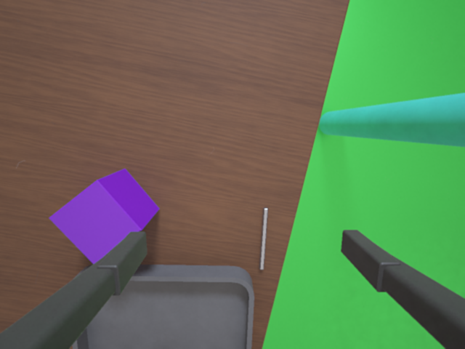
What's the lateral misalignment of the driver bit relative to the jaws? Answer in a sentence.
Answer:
It's 28 millimeters to the right.
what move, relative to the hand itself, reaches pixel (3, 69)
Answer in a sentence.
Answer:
You'd move 220 millimeters to the left, 118 millimeters up and 117 millimeters forward.
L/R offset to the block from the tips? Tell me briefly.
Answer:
For the block: 111 millimeters to the left.
